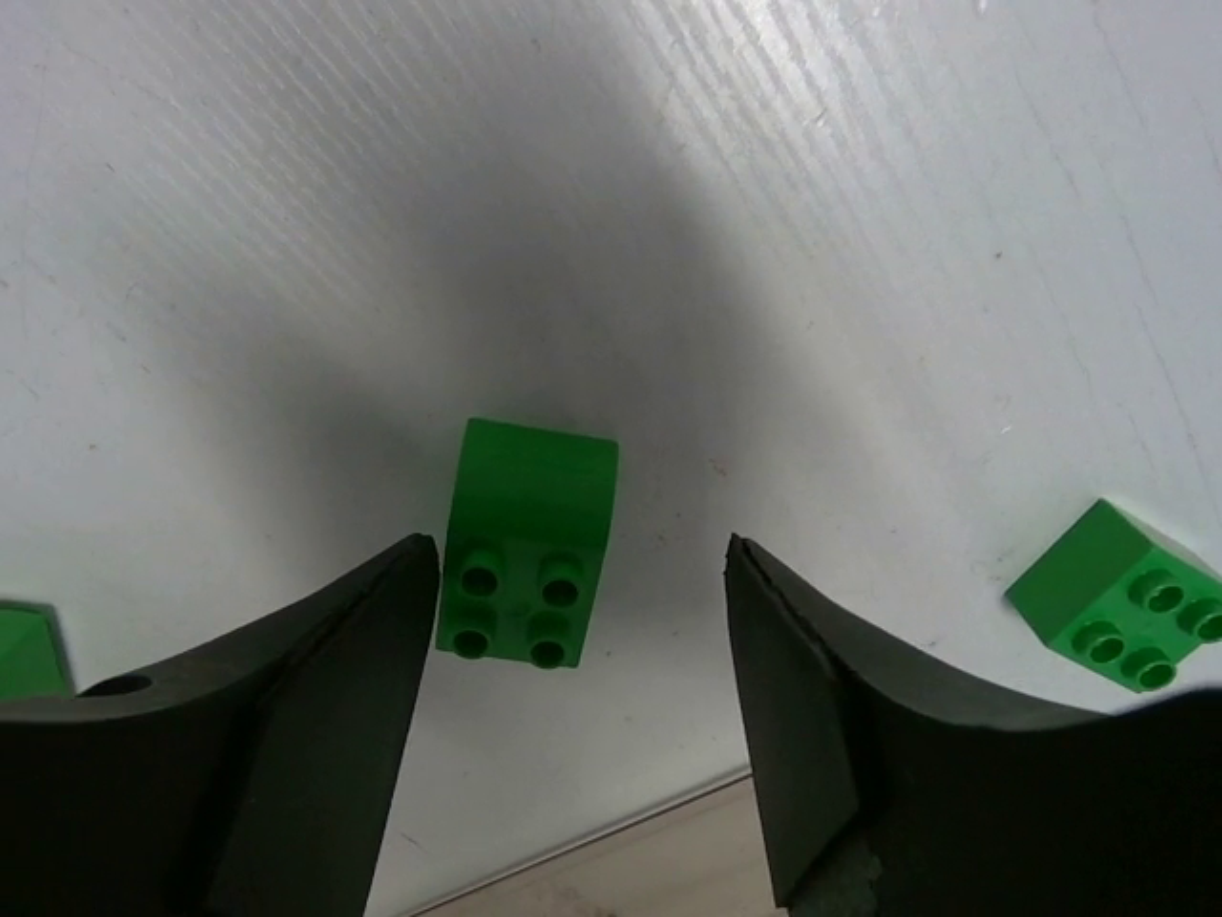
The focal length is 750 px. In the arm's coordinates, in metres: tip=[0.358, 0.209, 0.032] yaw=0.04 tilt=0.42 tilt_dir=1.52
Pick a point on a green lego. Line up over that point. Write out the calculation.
Green lego: pixel (531, 505)
Spot straight below the gripper: (579, 553)
Error right in the image ≈ -0.010 m
Error up in the image ≈ 0.010 m
Image right, in the arm's axes = (cos(yaw), sin(yaw)) = (cos(0.04), sin(0.04)) = (0.999, 0.040)
Image up, in the arm's axes = (-sin(yaw), cos(yaw)) = (-0.040, 0.999)
Move = error right × image right + error up × image up = -0.010 × (0.999, 0.040) + 0.010 × (-0.040, 0.999) = (-0.010, 0.010) m
Target = tip + move = (0.358, 0.209) + (-0.010, 0.010) = (0.348, 0.219) m
Distance to move = √((-0.010)² + 0.010²) = 0.014 m
Lined up before the move (within 0.02 m)? 0.014 < 0.02, so yes
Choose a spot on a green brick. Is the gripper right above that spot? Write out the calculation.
Green brick: pixel (31, 667)
Spot straight below the gripper: (579, 553)
Error right in the image ≈ -0.126 m
Error up in the image ≈ -0.036 m
Image right, in the arm's axes = (cos(yaw), sin(yaw)) = (cos(0.04), sin(0.04)) = (0.999, 0.040)
Image up, in the arm's axes = (-sin(yaw), cos(yaw)) = (-0.040, 0.999)
Move = error right × image right + error up × image up = -0.126 × (0.999, 0.040) + (-0.036) × (-0.040, 0.999) = (-0.124, -0.041) m
Target = tip + move = (0.358, 0.209) + (-0.124, -0.041) = (0.234, 0.168) m
Distance to move = √((-0.124)² + (-0.041)²) = 0.131 m
Lined up (within 0.02 m)? 0.131 ≥ 0.02, so no
